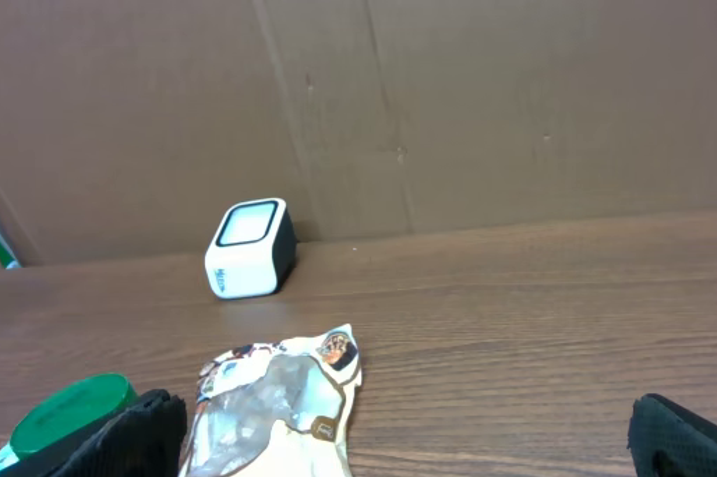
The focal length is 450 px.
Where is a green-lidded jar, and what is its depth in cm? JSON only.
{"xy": [99, 395], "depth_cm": 29.3}
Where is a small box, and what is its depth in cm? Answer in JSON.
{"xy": [250, 253], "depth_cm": 54.6}
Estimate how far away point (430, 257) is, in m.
0.58
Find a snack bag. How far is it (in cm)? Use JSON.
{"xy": [275, 398], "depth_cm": 34.4}
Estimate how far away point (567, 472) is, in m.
0.28
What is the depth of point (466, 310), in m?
0.46
